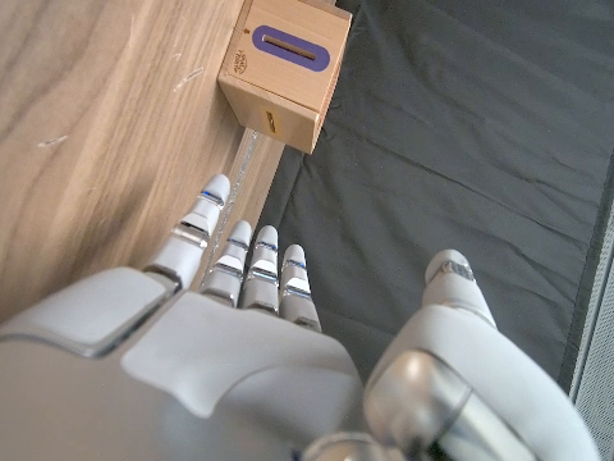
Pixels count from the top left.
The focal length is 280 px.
Of the two, point (198, 165) and point (532, 129), which one is farther back?
point (532, 129)

What's the length of the vector from point (430, 62) to point (557, 222) (centimeters)?
49.4 centimetres

Report the depth value at point (543, 320). Report lengths in centimeters.
70.5 centimetres

Identify whichever of point (557, 222) and point (201, 176) lies farther from the camera.
point (557, 222)

What's farther from the viewpoint: point (109, 56) or point (430, 62)?
point (430, 62)

